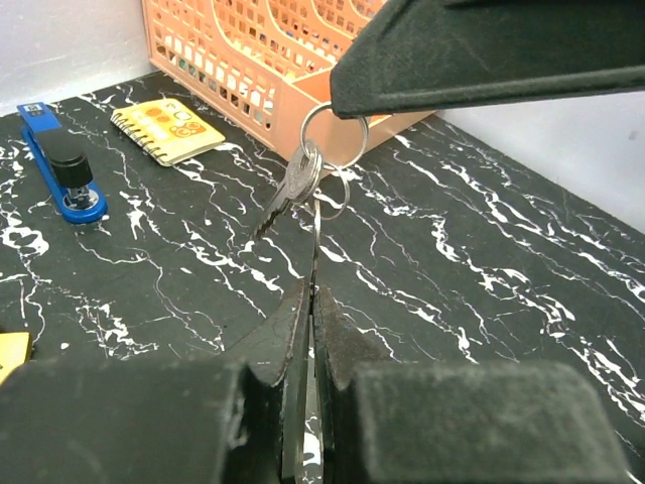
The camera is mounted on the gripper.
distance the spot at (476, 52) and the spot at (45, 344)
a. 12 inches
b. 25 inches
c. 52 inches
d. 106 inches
a. 12 inches
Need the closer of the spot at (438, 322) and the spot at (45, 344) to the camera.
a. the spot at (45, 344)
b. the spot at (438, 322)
a. the spot at (45, 344)
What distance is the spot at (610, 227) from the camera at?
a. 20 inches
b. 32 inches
a. 20 inches
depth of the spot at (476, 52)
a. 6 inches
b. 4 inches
b. 4 inches
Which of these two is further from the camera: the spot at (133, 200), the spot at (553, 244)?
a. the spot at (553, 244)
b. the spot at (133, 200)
a. the spot at (553, 244)
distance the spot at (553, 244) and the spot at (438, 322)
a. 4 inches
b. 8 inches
b. 8 inches
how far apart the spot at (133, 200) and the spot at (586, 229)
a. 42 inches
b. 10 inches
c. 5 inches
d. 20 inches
d. 20 inches
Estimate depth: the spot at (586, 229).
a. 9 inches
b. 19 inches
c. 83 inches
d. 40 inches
b. 19 inches
